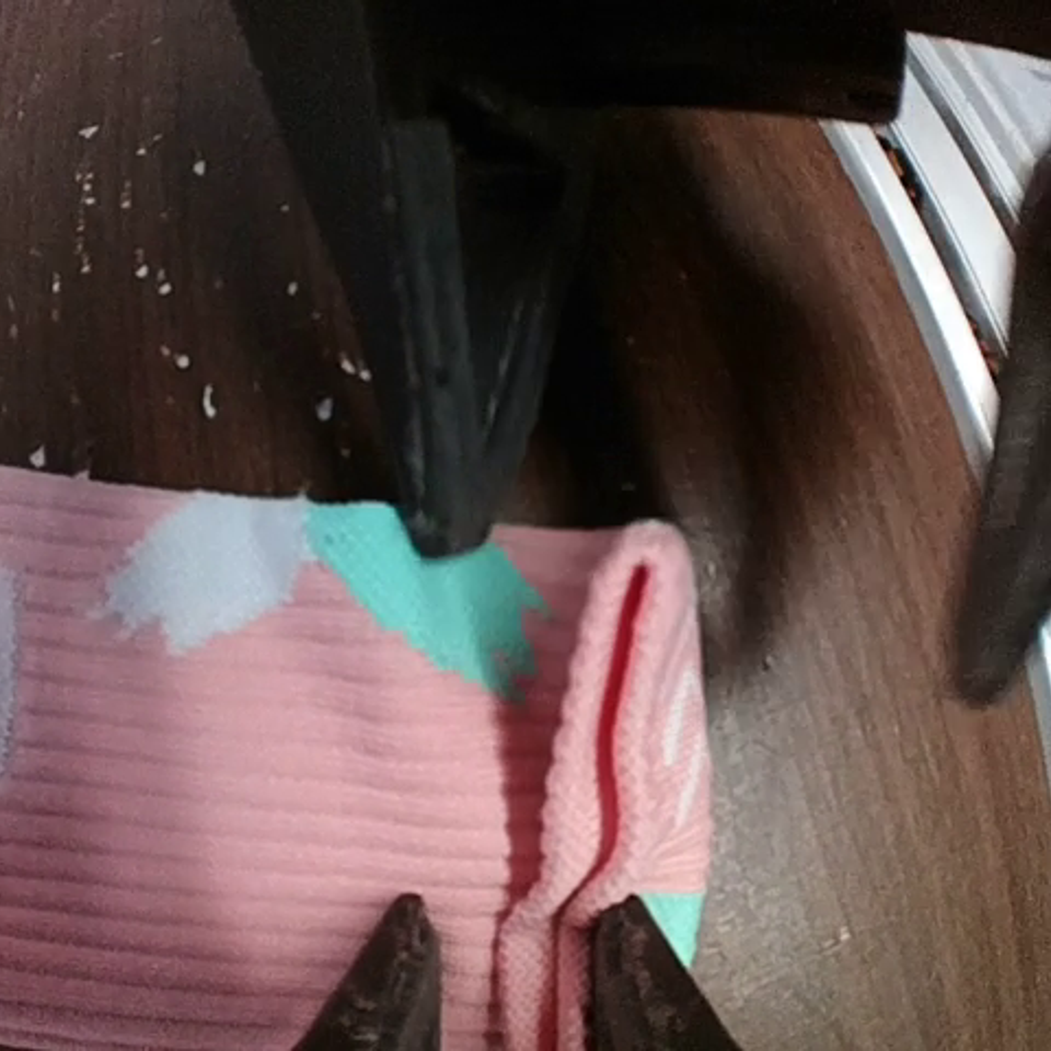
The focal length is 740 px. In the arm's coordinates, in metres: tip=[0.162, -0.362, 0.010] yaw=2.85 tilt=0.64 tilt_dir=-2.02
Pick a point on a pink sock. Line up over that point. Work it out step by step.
Pink sock: at (132, 745)
Going straight down, the gripper lands at: (517, 929)
Gap right in the picture ~ -0.052 m
Gap up in the picture ~ 0.025 m
Picture right, in the arm's axes = (cos(yaw), sin(yaw)) = (cos(2.85), sin(2.85)) = (-0.958, 0.287)
Picture up, in the arm's axes = (-sin(yaw), cos(yaw)) = (-0.287, -0.958)
Move = gap right * picture right + gap up * picture up = -0.052 * (-0.958, 0.287) + 0.025 * (-0.287, -0.958) = (0.043, -0.039) m
Goal = tip + move = (0.162, -0.362) + (0.043, -0.039) = (0.205, -0.401) m
Length of the move = sqrt(0.043**2 + (-0.039)**2) = 0.058 m
Lined up before the move (within 0.02 m)? 0.058 >= 0.02, so no
